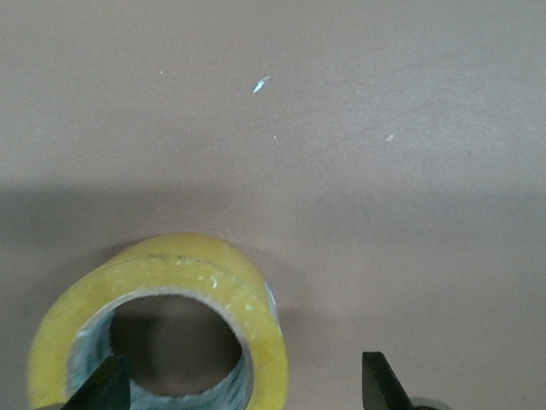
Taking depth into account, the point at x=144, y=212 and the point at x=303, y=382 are 123 mm apart.
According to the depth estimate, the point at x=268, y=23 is 192 mm from the camera.
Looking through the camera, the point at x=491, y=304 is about 214 mm away.
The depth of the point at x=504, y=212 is 209 mm.
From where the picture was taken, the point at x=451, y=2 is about 196 mm away.
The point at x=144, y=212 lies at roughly 199 mm from the camera.
